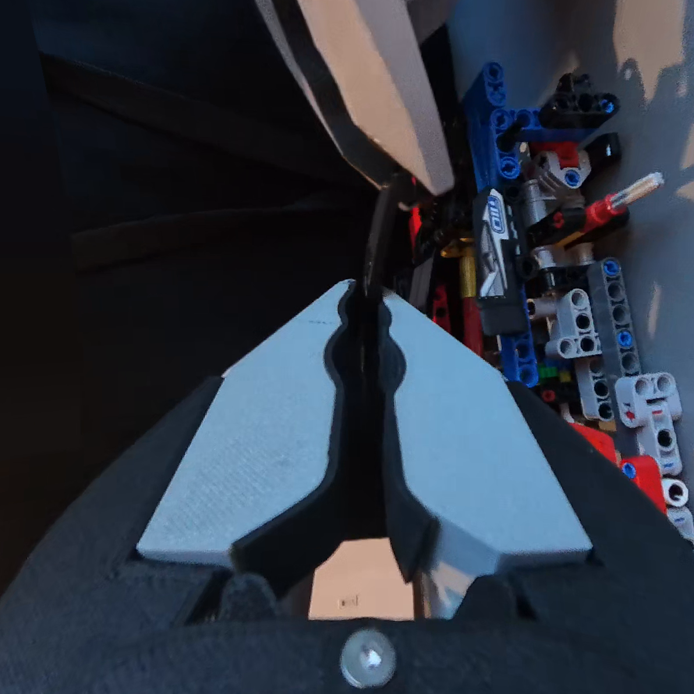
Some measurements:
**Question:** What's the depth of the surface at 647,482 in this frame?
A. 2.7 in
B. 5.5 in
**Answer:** B. 5.5 in

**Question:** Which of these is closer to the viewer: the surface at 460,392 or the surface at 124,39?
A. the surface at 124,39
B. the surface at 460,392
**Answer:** B. the surface at 460,392

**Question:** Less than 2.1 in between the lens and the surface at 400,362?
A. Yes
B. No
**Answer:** B. No

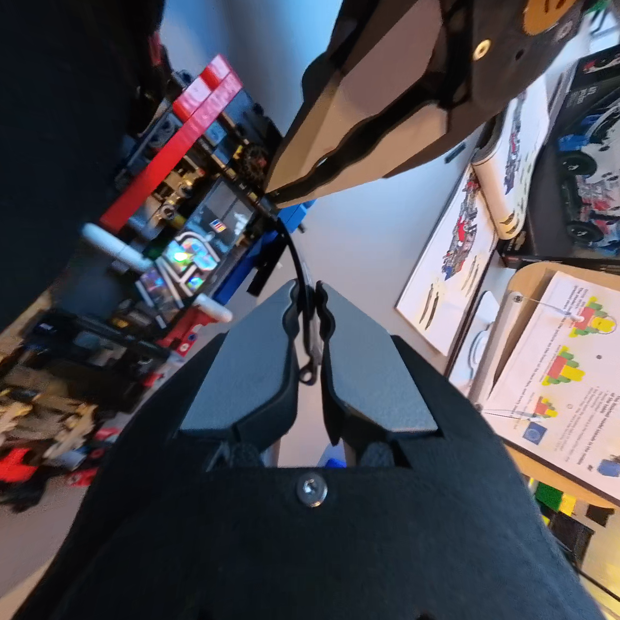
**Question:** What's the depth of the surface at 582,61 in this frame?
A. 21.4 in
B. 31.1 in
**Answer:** A. 21.4 in

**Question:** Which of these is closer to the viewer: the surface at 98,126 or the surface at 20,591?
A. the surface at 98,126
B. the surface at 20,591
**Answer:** A. the surface at 98,126

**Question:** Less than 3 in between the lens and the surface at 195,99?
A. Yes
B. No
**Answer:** B. No

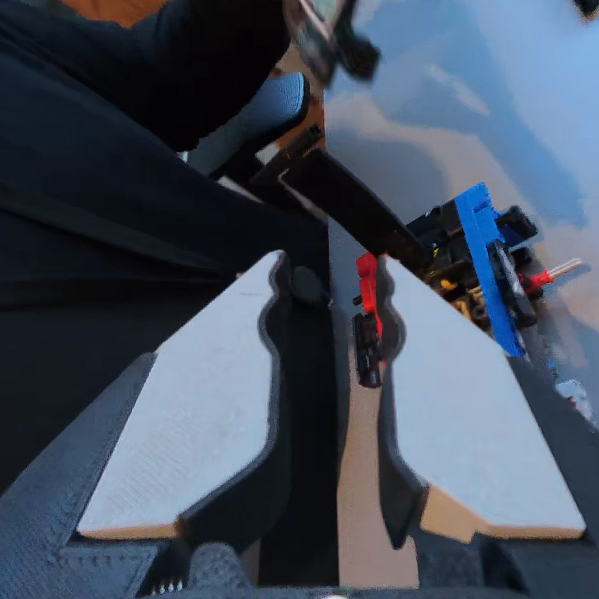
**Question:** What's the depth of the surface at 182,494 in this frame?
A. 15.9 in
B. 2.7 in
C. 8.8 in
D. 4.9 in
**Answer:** B. 2.7 in

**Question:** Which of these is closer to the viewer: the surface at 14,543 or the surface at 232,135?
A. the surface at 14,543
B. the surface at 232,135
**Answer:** A. the surface at 14,543

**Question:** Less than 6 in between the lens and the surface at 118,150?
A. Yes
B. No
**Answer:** B. No

